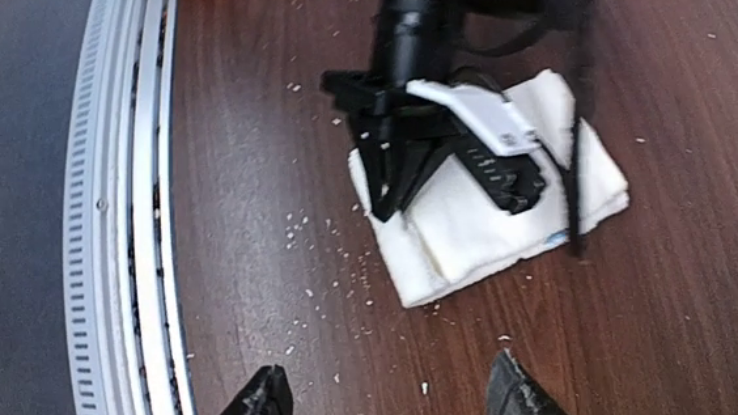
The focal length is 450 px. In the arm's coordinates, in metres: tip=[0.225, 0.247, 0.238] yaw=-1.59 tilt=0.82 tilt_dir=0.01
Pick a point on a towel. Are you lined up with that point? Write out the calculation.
Towel: pixel (453, 238)
Going straight down, the gripper lands at: (399, 348)
Gap right in the image ≈ 0.040 m
Gap up in the image ≈ 0.077 m
Image right, in the arm's axes = (cos(yaw), sin(yaw)) = (cos(-1.59), sin(-1.59)) = (-0.019, -1.000)
Image up, in the arm's axes = (-sin(yaw), cos(yaw)) = (1.000, -0.019)
Move = gap right × image right + gap up × image up = 0.040 × (-0.019, -1.000) + 0.077 × (1.000, -0.019) = (0.076, -0.041) m
Goal = tip + move = (0.225, 0.247) + (0.076, -0.041) = (0.301, 0.206) m
Length of the move = √(0.076² + (-0.041)²) = 0.086 m
Lined up (within 0.02 m)? 0.086 ≥ 0.02, so no
